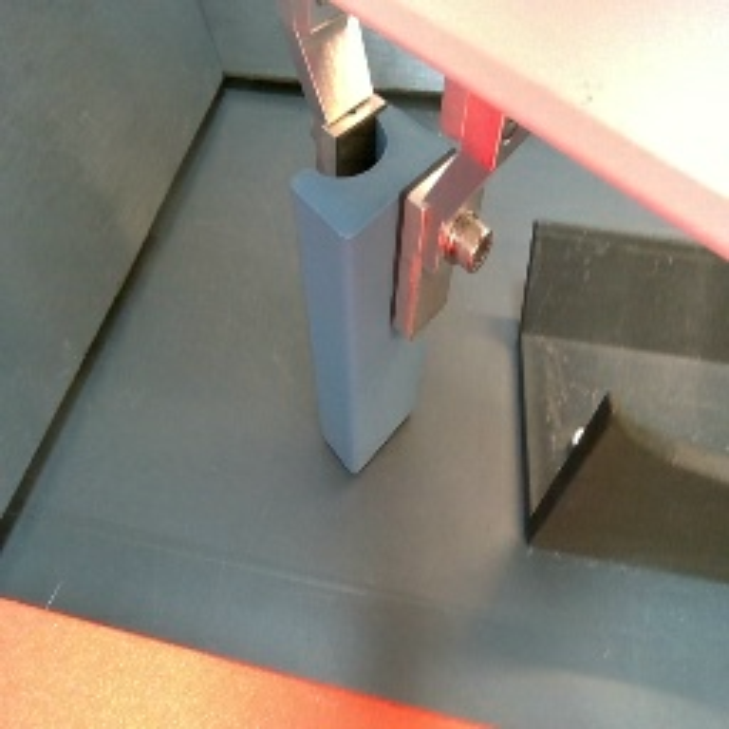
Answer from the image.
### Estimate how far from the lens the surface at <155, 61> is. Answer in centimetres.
~27.5 cm

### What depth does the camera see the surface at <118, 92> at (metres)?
~0.251 m

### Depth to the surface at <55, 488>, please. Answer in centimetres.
~19.0 cm

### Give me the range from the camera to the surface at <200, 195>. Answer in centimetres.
~27.4 cm

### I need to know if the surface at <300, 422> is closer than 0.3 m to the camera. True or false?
true

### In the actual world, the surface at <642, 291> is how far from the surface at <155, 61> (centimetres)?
~29.1 cm

